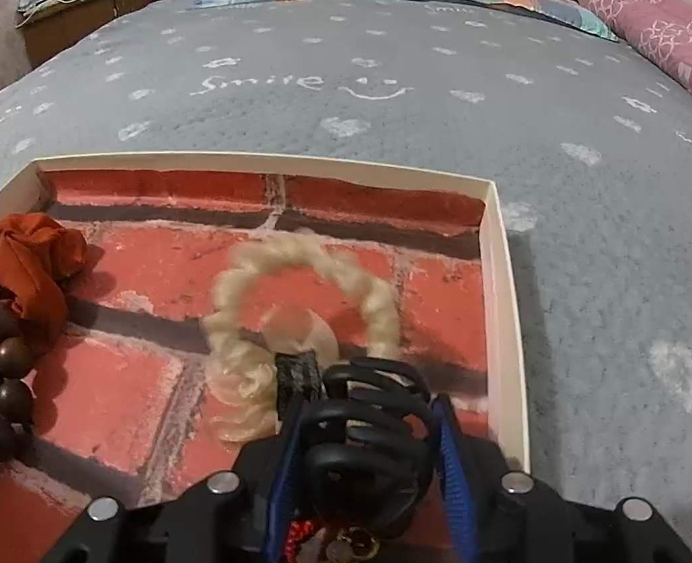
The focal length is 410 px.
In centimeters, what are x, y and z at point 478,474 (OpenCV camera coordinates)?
(2.7, 4.0, 7.6)

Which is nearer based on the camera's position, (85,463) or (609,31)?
(85,463)

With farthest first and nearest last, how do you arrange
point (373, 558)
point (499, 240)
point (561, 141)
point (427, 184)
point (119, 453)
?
point (561, 141) > point (427, 184) > point (499, 240) > point (119, 453) > point (373, 558)

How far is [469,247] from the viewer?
0.702ft

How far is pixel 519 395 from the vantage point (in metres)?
0.119

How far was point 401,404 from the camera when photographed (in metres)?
0.099

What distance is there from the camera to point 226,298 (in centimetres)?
13.9

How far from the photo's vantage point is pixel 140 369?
160 millimetres

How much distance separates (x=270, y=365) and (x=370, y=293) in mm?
44

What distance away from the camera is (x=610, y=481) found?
4.80 inches

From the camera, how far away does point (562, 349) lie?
16.7 centimetres

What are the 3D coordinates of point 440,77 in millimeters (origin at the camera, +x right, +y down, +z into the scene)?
(108, -242, 435)

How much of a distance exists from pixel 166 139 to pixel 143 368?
9.16 inches

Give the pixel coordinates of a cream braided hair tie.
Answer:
[300,274]

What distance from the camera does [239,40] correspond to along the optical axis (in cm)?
59.0

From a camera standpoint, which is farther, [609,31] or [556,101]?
[609,31]

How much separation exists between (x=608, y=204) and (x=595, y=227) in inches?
1.55

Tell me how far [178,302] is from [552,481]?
0.180 metres
